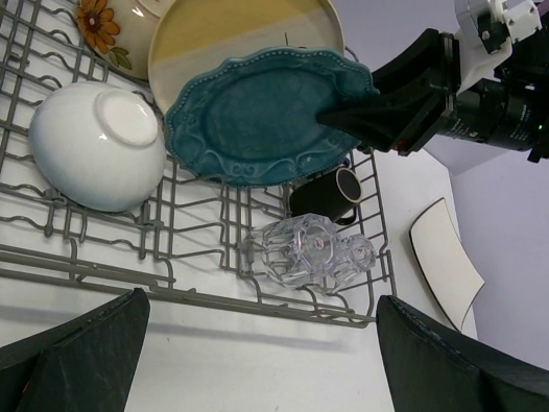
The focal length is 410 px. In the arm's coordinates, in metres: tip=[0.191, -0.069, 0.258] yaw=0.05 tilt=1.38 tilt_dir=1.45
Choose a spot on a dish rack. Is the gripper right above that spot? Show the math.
Dish rack: pixel (10, 226)
Where the gripper would land: (55, 372)
Error right in the image ≈ -0.060 m
Error up in the image ≈ 0.108 m
Image right, in the arm's axes = (cos(yaw), sin(yaw)) = (cos(0.05), sin(0.05)) = (0.999, 0.050)
Image up, in the arm's axes = (-sin(yaw), cos(yaw)) = (-0.050, 0.999)
Move = error right · image right + error up · image up = -0.060 · (0.999, 0.050) + 0.108 · (-0.050, 0.999) = (-0.065, 0.105) m
Target = tip + move = (0.191, -0.069) + (-0.065, 0.105) = (0.126, 0.036) m
Length of the move = √((-0.065)² + 0.105²) = 0.123 m
Lined up (within 0.02 m)? 0.123 ≥ 0.02, so no
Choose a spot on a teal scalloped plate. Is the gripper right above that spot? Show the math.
Teal scalloped plate: pixel (242, 125)
Where the gripper would land: (55, 372)
Error right in the image ≈ 0.087 m
Error up in the image ≈ 0.231 m
Image right, in the arm's axes = (cos(yaw), sin(yaw)) = (cos(0.05), sin(0.05)) = (0.999, 0.050)
Image up, in the arm's axes = (-sin(yaw), cos(yaw)) = (-0.050, 0.999)
Move = error right · image right + error up · image up = 0.087 · (0.999, 0.050) + 0.231 · (-0.050, 0.999) = (0.075, 0.235) m
Target = tip + move = (0.191, -0.069) + (0.075, 0.235) = (0.266, 0.166) m
Length of the move = √(0.075² + 0.235²) = 0.247 m
Lined up (within 0.02 m)? 0.247 ≥ 0.02, so no
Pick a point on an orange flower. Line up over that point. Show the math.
Orange flower: pixel (96, 23)
Where the gripper would land: (55, 372)
Error right in the image ≈ -0.049 m (as if seen from straight overhead; perspective puts the point's pixel right of the landing spot)
Error up in the image ≈ 0.328 m
Image right, in the arm's axes = (cos(yaw), sin(yaw)) = (cos(0.05), sin(0.05)) = (0.999, 0.050)
Image up, in the arm's axes = (-sin(yaw), cos(yaw)) = (-0.050, 0.999)
Move = error right · image right + error up · image up = -0.049 · (0.999, 0.050) + 0.328 · (-0.050, 0.999) = (-0.065, 0.325) m
Target = tip + move = (0.191, -0.069) + (-0.065, 0.325) = (0.126, 0.256) m
Length of the move = √((-0.065)² + 0.325²) = 0.331 m
Lined up already (within 0.02 m)? 0.331 ≥ 0.02, so no
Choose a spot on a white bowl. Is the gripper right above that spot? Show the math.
White bowl: pixel (94, 135)
Where the gripper would land: (55, 372)
Error right in the image ≈ -0.031 m (as if seen from straight overhead; perspective puts the point's pixel right of the landing spot)
Error up in the image ≈ 0.175 m
Image right, in the arm's axes = (cos(yaw), sin(yaw)) = (cos(0.05), sin(0.05)) = (0.999, 0.050)
Image up, in the arm's axes = (-sin(yaw), cos(yaw)) = (-0.050, 0.999)
Move = error right · image right + error up · image up = -0.031 · (0.999, 0.050) + 0.175 · (-0.050, 0.999) = (-0.040, 0.173) m
Target = tip + move = (0.191, -0.069) + (-0.040, 0.173) = (0.151, 0.104) m
Length of the move = √((-0.040)² + 0.173²) = 0.178 m
Lined up (within 0.02 m)? 0.178 ≥ 0.02, so no
